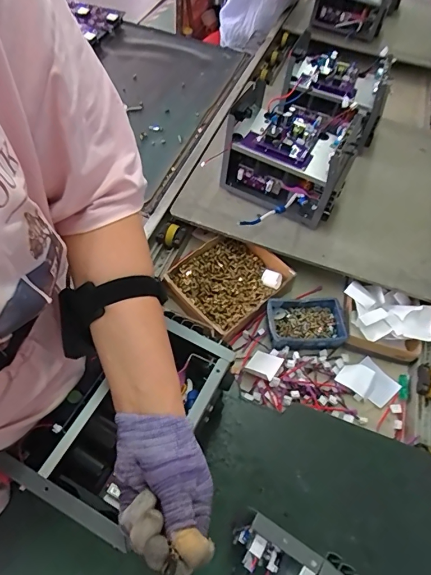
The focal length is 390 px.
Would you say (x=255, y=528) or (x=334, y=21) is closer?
(x=255, y=528)

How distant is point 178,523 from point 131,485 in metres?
0.054

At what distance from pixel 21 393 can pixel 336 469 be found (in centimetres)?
44.4

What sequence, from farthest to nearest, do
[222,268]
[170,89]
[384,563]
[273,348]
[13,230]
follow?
[170,89] > [222,268] > [273,348] > [384,563] > [13,230]

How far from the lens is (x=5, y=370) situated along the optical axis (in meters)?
0.363

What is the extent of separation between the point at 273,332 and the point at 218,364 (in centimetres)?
28.4

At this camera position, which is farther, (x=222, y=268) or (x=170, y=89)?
(x=170, y=89)

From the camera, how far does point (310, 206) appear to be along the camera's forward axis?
836 mm

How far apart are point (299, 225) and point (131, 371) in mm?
598

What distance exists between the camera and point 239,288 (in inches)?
32.35

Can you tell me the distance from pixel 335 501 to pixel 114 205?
48.9 centimetres

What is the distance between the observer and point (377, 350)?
2.481 feet

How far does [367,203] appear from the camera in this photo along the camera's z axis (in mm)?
949

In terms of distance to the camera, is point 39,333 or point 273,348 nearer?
point 39,333

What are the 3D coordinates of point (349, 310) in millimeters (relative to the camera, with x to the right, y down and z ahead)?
(269, 46, 790)

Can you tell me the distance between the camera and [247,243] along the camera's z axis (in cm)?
86.7

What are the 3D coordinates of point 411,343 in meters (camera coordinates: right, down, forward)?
(0.378, 0.107, 0.764)

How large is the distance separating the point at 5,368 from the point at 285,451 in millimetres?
406

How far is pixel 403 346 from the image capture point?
2.538 feet

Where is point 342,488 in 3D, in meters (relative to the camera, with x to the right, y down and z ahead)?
(0.179, 0.283, 0.562)

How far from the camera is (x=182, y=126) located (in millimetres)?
1023

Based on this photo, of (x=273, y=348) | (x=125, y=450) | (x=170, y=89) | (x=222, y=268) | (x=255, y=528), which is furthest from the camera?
(x=170, y=89)

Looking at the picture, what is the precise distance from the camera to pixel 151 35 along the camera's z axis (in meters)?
1.274
